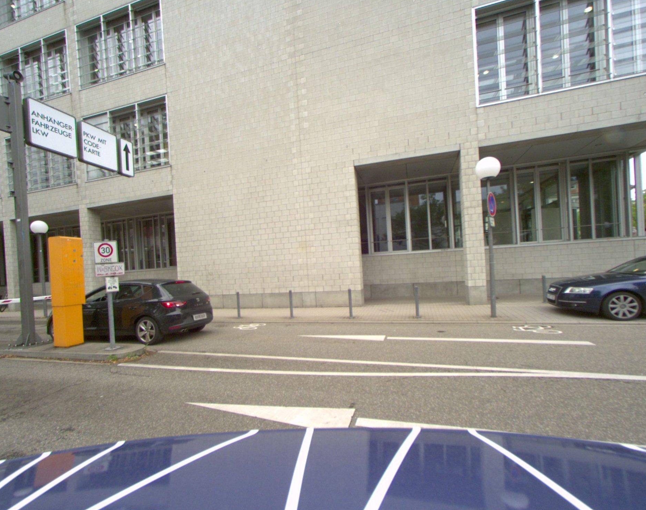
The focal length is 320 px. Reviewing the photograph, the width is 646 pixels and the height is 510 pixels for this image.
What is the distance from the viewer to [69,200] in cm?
1440

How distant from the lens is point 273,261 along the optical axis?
37.8 ft

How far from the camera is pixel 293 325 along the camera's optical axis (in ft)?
29.0

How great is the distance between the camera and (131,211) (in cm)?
1490

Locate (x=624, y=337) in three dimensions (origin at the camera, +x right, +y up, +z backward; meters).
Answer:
(5.77, -1.58, -6.22)

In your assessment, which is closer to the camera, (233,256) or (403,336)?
(403,336)

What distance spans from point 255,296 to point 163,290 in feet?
16.6

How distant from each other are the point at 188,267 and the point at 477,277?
1047cm

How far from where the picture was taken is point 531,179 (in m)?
15.2

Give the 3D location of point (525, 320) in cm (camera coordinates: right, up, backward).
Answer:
(492, -160, -783)

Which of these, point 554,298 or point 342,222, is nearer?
point 554,298

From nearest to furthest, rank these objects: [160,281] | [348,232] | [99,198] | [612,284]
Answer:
1. [612,284]
2. [348,232]
3. [99,198]
4. [160,281]

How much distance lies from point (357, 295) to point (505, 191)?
12.2 meters

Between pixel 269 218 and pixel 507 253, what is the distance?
8749 mm

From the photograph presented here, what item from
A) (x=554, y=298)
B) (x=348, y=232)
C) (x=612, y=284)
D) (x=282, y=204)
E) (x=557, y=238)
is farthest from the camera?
(x=557, y=238)

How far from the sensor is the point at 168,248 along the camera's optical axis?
16.5 m

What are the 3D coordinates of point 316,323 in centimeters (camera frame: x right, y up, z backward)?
(-23, -201, -916)

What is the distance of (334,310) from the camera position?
10781mm

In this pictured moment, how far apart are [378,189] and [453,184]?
2.86 metres

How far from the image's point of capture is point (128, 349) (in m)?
6.90

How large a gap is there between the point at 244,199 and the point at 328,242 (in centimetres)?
366

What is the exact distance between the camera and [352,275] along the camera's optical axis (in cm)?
1071
